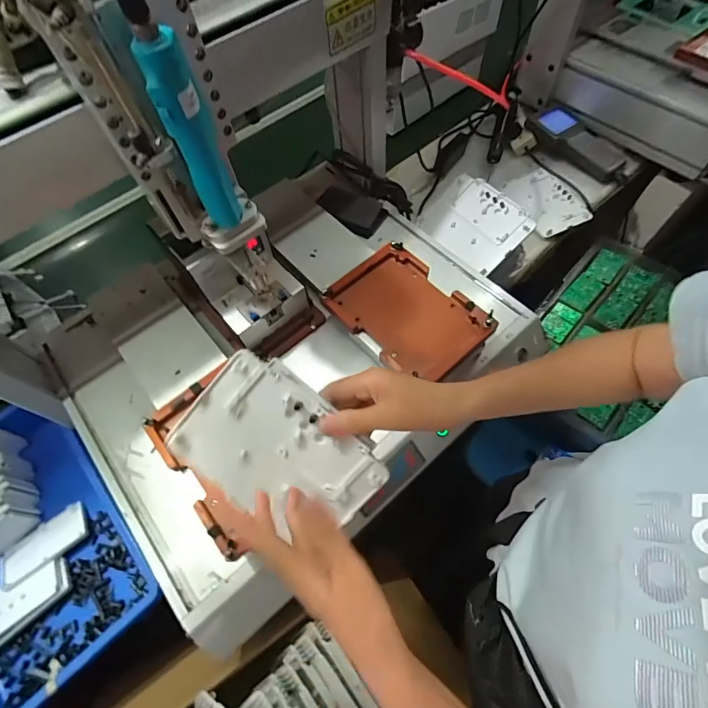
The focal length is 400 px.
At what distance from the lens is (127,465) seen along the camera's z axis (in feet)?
1.869

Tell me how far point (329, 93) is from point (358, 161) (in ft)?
0.402

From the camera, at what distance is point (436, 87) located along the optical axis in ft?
3.154

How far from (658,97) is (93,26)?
1018 millimetres

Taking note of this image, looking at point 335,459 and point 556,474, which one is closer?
point 335,459

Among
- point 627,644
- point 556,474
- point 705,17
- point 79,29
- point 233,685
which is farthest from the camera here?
point 705,17

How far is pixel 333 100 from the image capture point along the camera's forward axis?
2.198 ft

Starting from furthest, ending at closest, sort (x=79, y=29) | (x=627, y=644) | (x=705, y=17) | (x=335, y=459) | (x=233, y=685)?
(x=705, y=17) → (x=233, y=685) → (x=335, y=459) → (x=79, y=29) → (x=627, y=644)

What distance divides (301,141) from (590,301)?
831 mm

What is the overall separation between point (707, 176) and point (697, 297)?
2.546ft

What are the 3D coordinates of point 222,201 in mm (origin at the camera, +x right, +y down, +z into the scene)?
(-132, -153, 402)

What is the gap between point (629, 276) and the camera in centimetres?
93.4

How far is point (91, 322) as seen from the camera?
0.685 metres

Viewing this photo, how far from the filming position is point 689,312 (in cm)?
32.1

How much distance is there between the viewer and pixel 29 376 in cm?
58.7

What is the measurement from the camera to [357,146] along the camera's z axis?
72.5 centimetres

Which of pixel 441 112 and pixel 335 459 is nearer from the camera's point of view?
pixel 335 459

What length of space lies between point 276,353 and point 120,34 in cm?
40.4

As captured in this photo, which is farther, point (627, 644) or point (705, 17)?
point (705, 17)

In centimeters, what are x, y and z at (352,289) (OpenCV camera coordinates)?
(-0.3, -10.0, 61.5)

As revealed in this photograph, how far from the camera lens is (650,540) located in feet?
0.732

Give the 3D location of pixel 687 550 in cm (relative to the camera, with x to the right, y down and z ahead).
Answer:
(17.2, 10.1, 20.5)

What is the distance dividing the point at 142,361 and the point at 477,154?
2.987 ft
